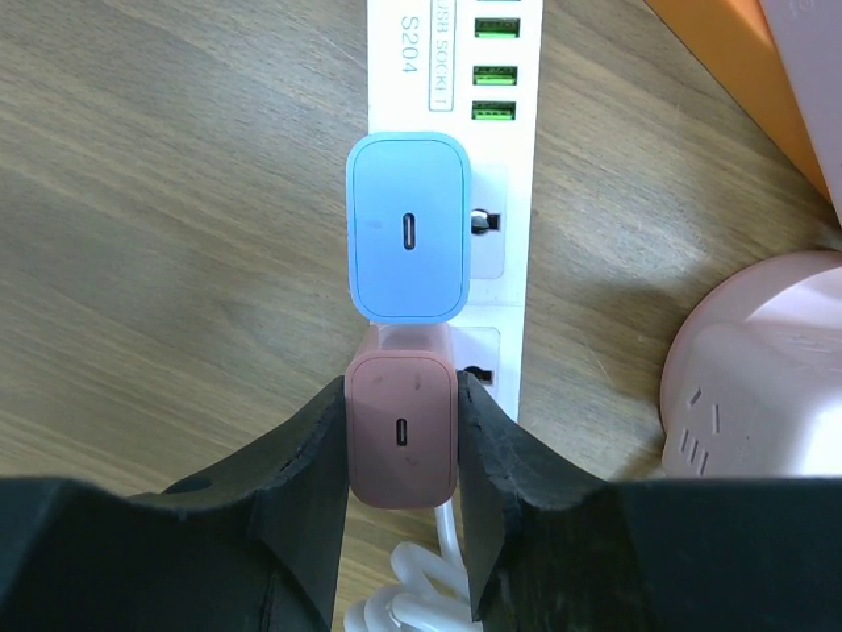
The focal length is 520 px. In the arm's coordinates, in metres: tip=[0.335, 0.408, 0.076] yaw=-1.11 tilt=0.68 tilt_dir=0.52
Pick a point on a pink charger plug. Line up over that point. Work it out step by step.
Pink charger plug: at (401, 441)
Going straight down, the gripper lands at: (405, 387)
Offset right in the picture ≈ 0.001 m
Offset up in the picture ≈ -0.006 m
Picture right, in the arm's axes = (cos(yaw), sin(yaw)) = (cos(-1.11), sin(-1.11)) = (0.445, -0.896)
Picture up, in the arm's axes = (-sin(yaw), cos(yaw)) = (0.896, 0.445)
Move = offset right × picture right + offset up × picture up = 0.001 × (0.445, -0.896) + (-0.006) × (0.896, 0.445) = (-0.005, -0.004) m
New position = tip + move = (0.335, 0.408) + (-0.005, -0.004) = (0.330, 0.404) m
Distance to move = √((-0.005)² + (-0.004)²) = 0.006 m
Lined up to begin with (within 0.02 m)? 0.006 < 0.02, so yes
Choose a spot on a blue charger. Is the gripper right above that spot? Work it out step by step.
Blue charger: at (408, 244)
Going straight down, the gripper lands at: (405, 387)
Offset right in the picture ≈ 0.004 m
Offset up in the picture ≈ 0.042 m
Picture right, in the arm's axes = (cos(yaw), sin(yaw)) = (cos(-1.11), sin(-1.11)) = (0.445, -0.896)
Picture up, in the arm's axes = (-sin(yaw), cos(yaw)) = (0.896, 0.445)
Move = offset right × picture right + offset up × picture up = 0.004 × (0.445, -0.896) + 0.042 × (0.896, 0.445) = (0.039, 0.015) m
New position = tip + move = (0.335, 0.408) + (0.039, 0.015) = (0.374, 0.423) m
Distance to move = √(0.039² + 0.015²) = 0.042 m
Lined up (within 0.02 m)? 0.042 ≥ 0.02, so no
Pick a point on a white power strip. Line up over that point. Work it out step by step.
White power strip: at (507, 171)
Going straight down, the gripper lands at: (405, 387)
Offset right in the picture ≈ 0.030 m
Offset up in the picture ≈ 0.060 m
Picture right, in the arm's axes = (cos(yaw), sin(yaw)) = (cos(-1.11), sin(-1.11)) = (0.445, -0.896)
Picture up, in the arm's axes = (-sin(yaw), cos(yaw)) = (0.896, 0.445)
Move = offset right × picture right + offset up × picture up = 0.030 × (0.445, -0.896) + 0.060 × (0.896, 0.445) = (0.067, 0.000) m
New position = tip + move = (0.335, 0.408) + (0.067, 0.000) = (0.402, 0.408) m
Distance to move = √(0.067² + 0.000²) = 0.067 m
Lined up to begin with (within 0.02 m)? 0.067 ≥ 0.02, so no
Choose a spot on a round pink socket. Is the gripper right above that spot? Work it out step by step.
Round pink socket: at (763, 368)
Going straight down, the gripper lands at: (405, 387)
Offset right in the picture ≈ 0.090 m
Offset up in the picture ≈ 0.010 m
Picture right, in the arm's axes = (cos(yaw), sin(yaw)) = (cos(-1.11), sin(-1.11)) = (0.445, -0.896)
Picture up, in the arm's axes = (-sin(yaw), cos(yaw)) = (0.896, 0.445)
Move = offset right × picture right + offset up × picture up = 0.090 × (0.445, -0.896) + 0.010 × (0.896, 0.445) = (0.049, -0.076) m
New position = tip + move = (0.335, 0.408) + (0.049, -0.076) = (0.384, 0.332) m
Distance to move = √(0.049² + (-0.076)²) = 0.090 m
Lined up (within 0.02 m)? 0.090 ≥ 0.02, so no
